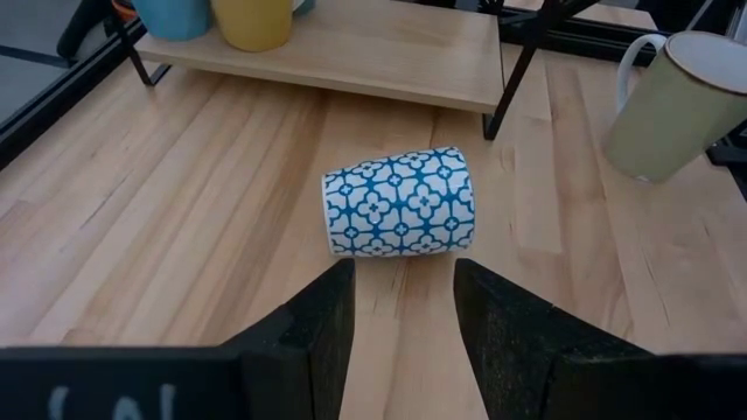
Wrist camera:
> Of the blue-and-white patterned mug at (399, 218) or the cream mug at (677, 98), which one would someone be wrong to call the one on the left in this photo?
the cream mug
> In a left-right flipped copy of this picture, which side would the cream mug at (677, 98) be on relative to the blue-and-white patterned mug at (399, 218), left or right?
left
